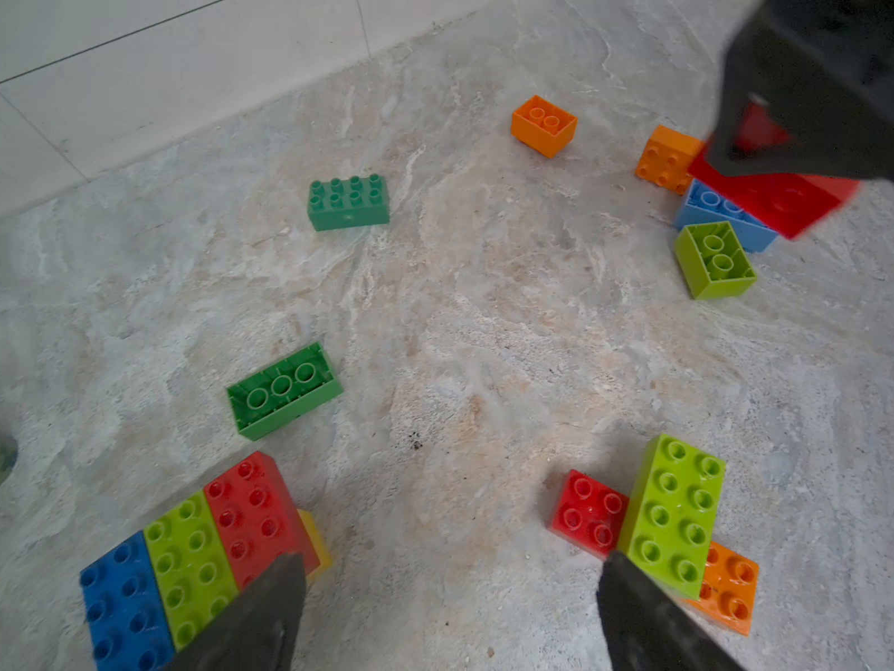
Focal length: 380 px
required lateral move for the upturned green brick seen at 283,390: left
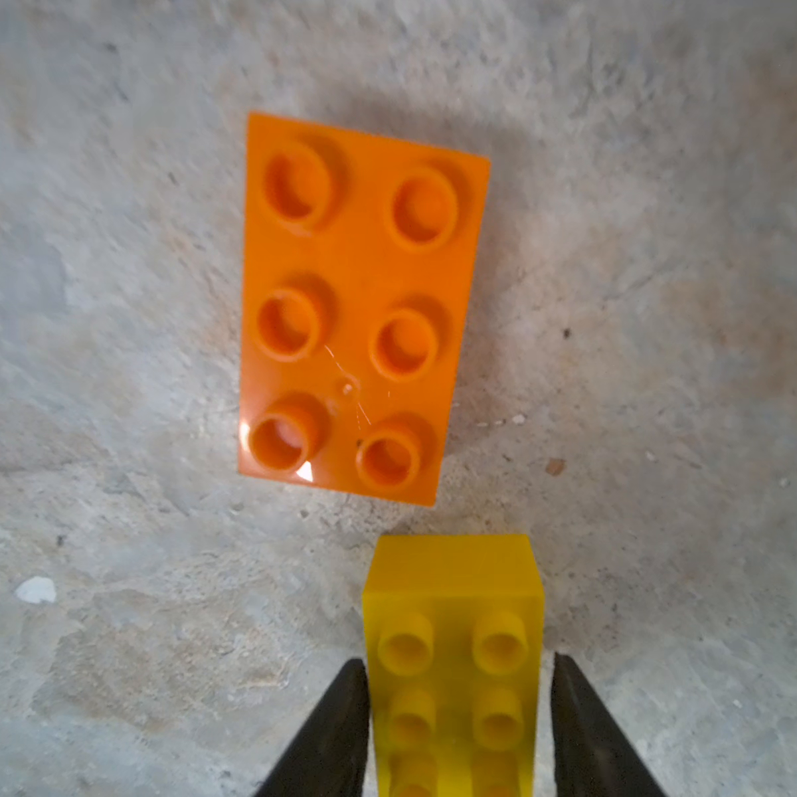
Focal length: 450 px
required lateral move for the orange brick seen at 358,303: left
